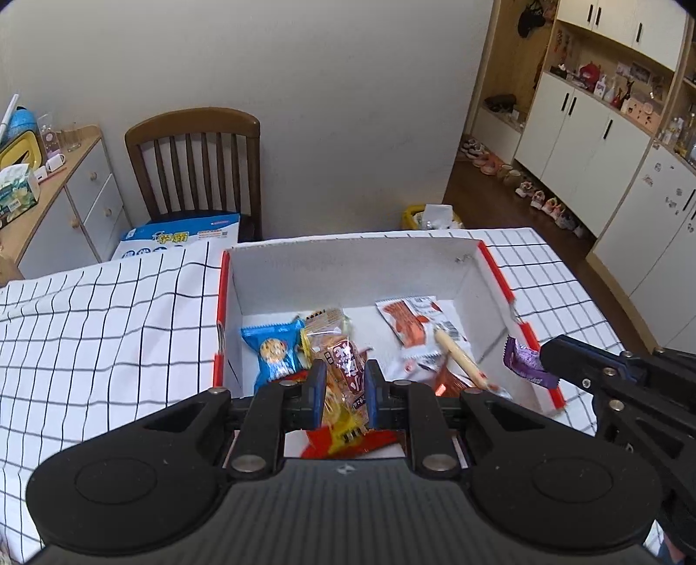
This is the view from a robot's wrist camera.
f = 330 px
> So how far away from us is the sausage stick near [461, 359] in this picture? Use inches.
It's roughly 11.3 in from the lens.
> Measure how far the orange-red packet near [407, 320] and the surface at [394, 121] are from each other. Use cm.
approx 90.7 cm
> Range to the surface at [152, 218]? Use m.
That's 0.972 m.
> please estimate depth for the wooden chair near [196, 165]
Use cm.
90.7 cm or so.
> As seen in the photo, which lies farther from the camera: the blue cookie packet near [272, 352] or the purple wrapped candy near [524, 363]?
The blue cookie packet is further away.
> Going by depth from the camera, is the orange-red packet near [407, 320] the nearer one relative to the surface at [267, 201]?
Yes
